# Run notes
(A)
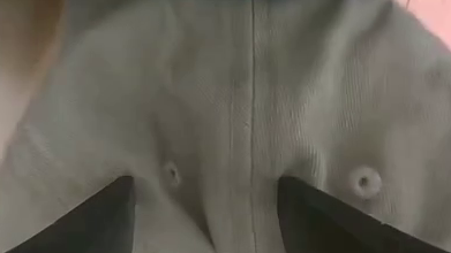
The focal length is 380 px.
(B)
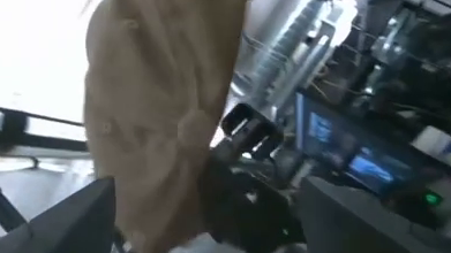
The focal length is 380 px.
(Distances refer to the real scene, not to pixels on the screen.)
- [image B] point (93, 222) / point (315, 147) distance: 1254 mm
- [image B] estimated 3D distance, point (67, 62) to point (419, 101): 5311 mm
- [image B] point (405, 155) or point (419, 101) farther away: Point (419, 101)
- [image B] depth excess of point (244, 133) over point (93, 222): 275 mm
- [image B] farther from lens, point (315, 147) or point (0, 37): Point (0, 37)
